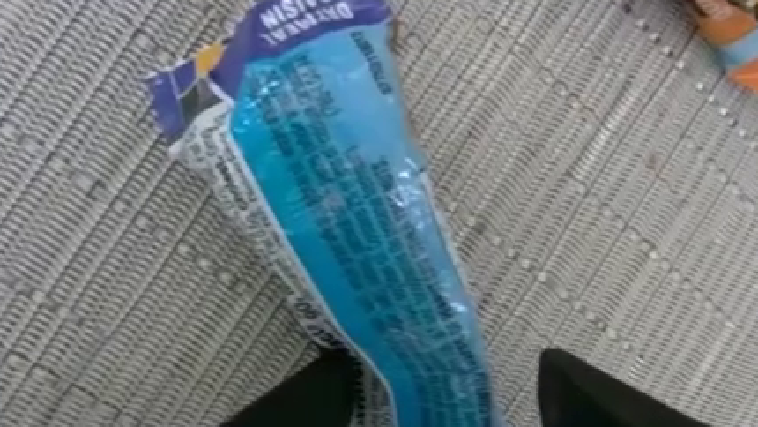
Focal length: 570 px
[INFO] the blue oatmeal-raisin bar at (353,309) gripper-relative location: left by 2cm, up by 2cm and back by 2cm
